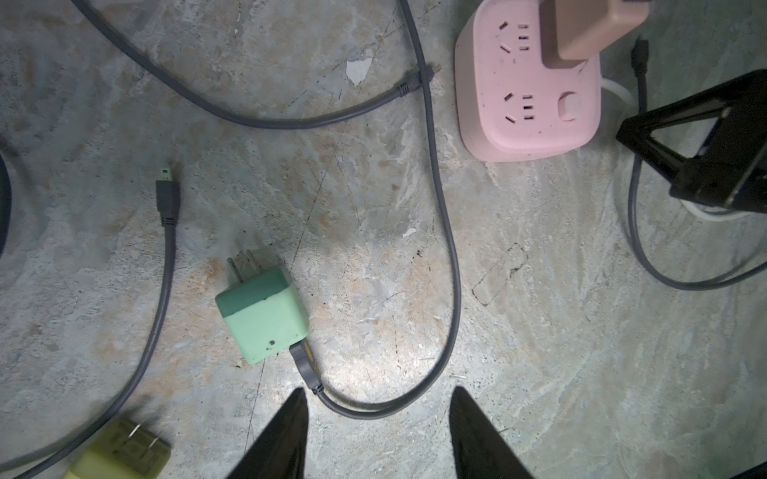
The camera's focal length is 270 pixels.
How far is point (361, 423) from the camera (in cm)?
20.2
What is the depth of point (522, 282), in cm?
22.1
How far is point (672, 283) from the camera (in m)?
0.24
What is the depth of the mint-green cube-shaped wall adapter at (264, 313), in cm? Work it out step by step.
Actual size ~ 4.5 cm
Opposite edges: (247, 279), (282, 349)
Size in pixels = sqrt((282 - 247)**2 + (349 - 279)**2) = 78 px
Depth = focal length * actual size / size in pixels = 270 * 4.5 / 78 = 15.6 cm
